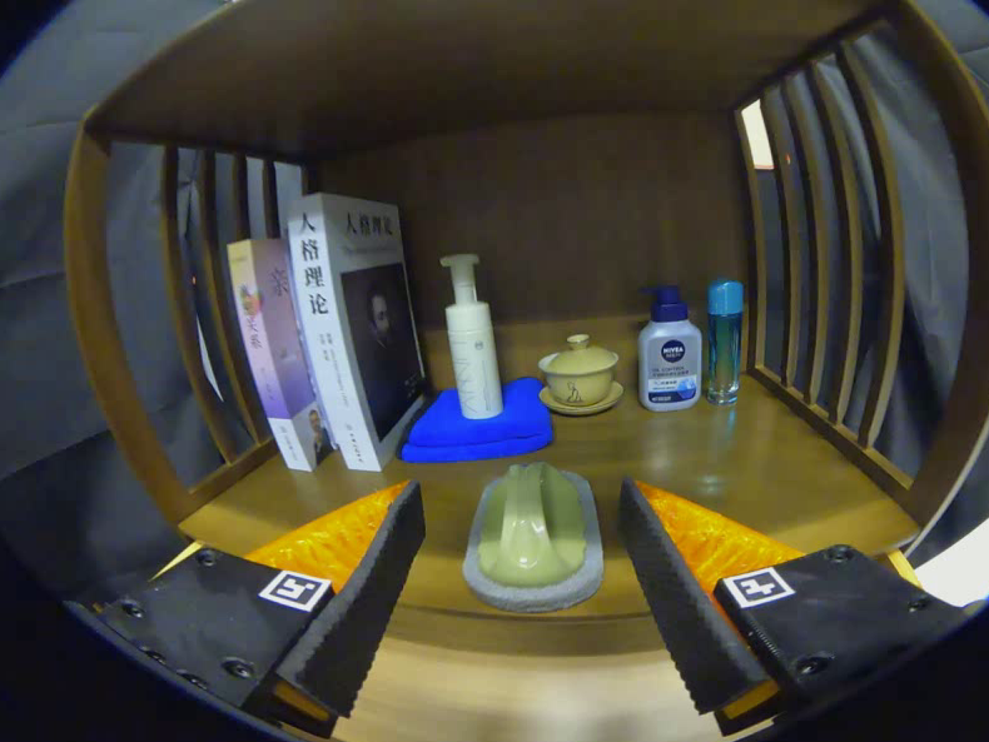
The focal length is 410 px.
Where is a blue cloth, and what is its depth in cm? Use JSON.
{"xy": [447, 437], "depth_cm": 33.2}
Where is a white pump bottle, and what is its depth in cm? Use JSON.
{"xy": [470, 327], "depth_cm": 36.8}
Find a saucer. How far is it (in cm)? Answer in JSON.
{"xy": [614, 396], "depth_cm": 39.5}
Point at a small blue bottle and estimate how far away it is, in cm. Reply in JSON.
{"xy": [725, 295], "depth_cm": 34.4}
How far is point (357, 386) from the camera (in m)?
0.302
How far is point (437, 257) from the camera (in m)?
0.458
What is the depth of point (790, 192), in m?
0.295
